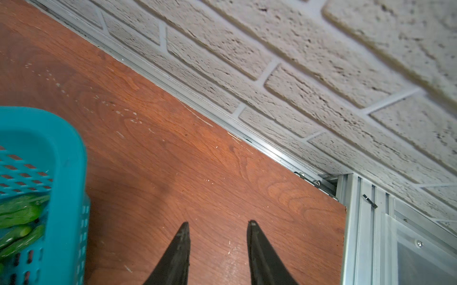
<question>In which direction and by how much should the end effector translate sideways to align with the teal basket @ (66, 173) in metres? Answer in JSON. Use signs: + is right.</question>
<answer>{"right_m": -0.101}</answer>
<question>The teal basket @ (66, 173): does the gripper go up or down in its camera picture to point straight at it? Answer in JSON.</question>
<answer>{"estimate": "up"}</answer>
